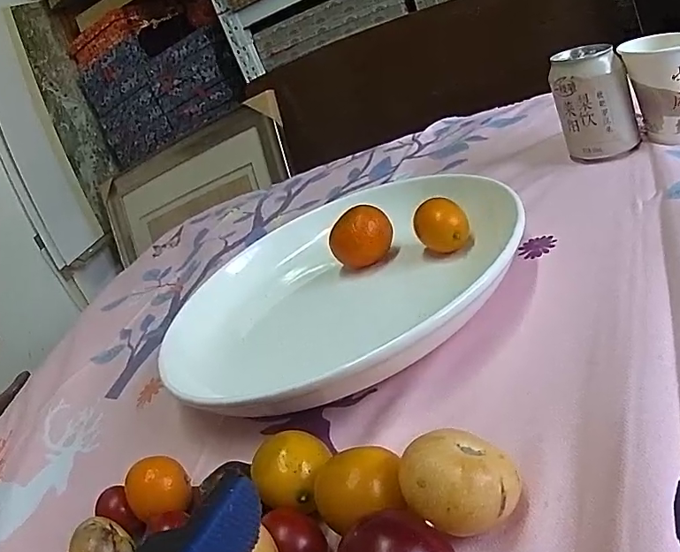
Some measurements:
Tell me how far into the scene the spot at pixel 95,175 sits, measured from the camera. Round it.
64 inches.
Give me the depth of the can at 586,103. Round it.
15 inches.
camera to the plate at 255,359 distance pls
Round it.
14 inches.
